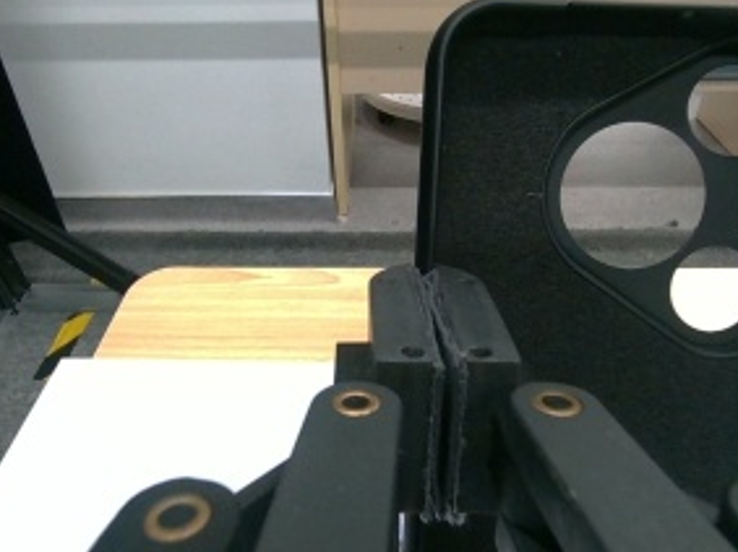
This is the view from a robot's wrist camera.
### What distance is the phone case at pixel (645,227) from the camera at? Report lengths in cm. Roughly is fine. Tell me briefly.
The phone case at pixel (645,227) lies at roughly 144 cm from the camera.

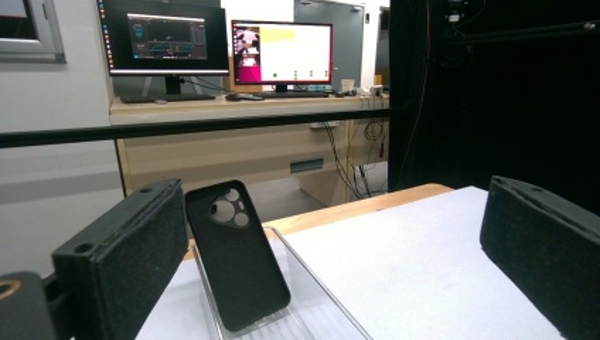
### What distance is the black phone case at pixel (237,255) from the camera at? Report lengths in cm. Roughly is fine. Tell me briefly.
The black phone case at pixel (237,255) lies at roughly 35 cm from the camera.

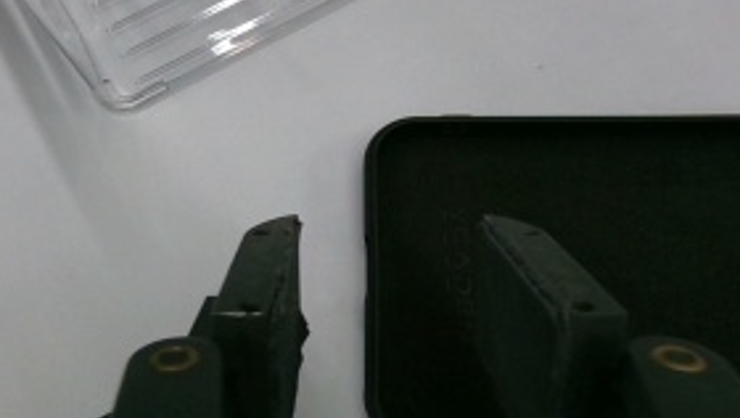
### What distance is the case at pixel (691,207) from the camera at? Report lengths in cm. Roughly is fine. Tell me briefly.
The case at pixel (691,207) lies at roughly 15 cm from the camera.

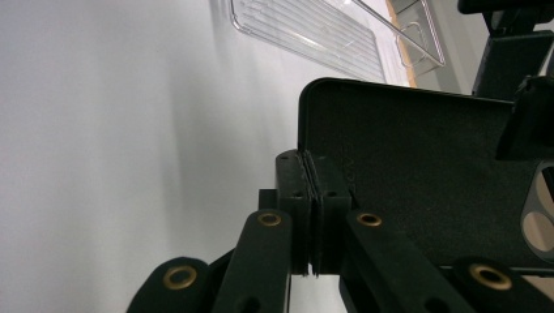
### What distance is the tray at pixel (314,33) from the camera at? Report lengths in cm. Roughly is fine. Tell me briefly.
The tray at pixel (314,33) lies at roughly 30 cm from the camera.

